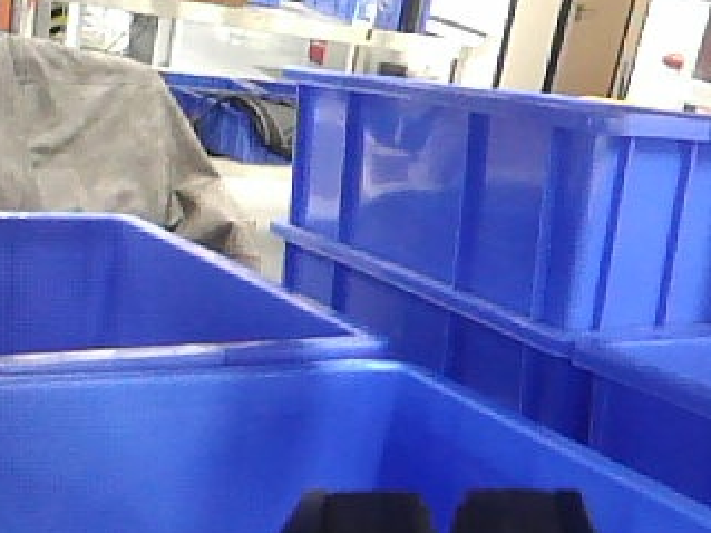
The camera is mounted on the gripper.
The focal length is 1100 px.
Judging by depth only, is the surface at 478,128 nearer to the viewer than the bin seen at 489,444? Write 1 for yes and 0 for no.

0

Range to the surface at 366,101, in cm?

That's 97.5cm.

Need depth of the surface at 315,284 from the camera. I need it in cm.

About 103.2cm from the camera.

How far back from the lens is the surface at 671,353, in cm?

Looks like 78.8cm.

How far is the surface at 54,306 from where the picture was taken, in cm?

About 98.0cm from the camera.

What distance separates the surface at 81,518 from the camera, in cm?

Roughly 58.7cm from the viewpoint.

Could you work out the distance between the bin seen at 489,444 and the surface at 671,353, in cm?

approx 26.5cm

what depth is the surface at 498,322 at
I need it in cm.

80.9cm, roughly.

